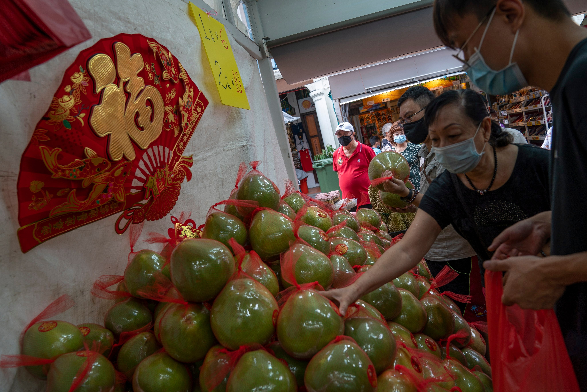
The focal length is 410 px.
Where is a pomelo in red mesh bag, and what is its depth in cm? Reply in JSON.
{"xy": [243, 312], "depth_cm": 89.9}
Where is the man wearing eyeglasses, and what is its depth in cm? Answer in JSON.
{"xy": [447, 237], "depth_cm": 180.2}
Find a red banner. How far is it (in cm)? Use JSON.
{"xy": [109, 141], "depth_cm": 109.0}
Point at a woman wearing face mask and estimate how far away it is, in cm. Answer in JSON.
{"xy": [464, 188], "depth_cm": 122.8}
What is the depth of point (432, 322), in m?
1.257
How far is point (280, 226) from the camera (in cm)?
114.0
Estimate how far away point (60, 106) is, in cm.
98.1
